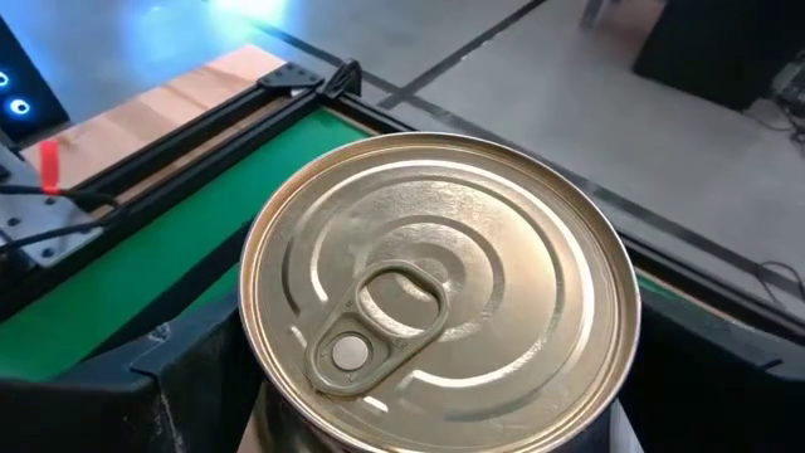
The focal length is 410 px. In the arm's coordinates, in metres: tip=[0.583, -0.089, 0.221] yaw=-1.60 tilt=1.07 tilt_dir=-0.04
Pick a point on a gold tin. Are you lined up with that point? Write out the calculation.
Gold tin: pixel (440, 300)
Where the gripper would land if it went straight down: (440, 296)
Error right in the picture ≈ -0.003 m
Error up in the picture ≈ -0.012 m
Picture right, in the arm's axes = (cos(yaw), sin(yaw)) = (cos(-1.60), sin(-1.60)) = (-0.029, -1.000)
Picture up, in the arm's axes = (-sin(yaw), cos(yaw)) = (1.000, -0.029)
Move = error right × picture right + error up × picture up = -0.003 × (-0.029, -1.000) + (-0.012) × (1.000, -0.029) = (-0.012, 0.003) m
Target = tip + move = (0.583, -0.089) + (-0.012, 0.003) = (0.571, -0.086) m
Length of the move = √((-0.012)² + 0.003²) = 0.012 m
Lined up (within 0.02 m)? 0.012 < 0.02, so yes
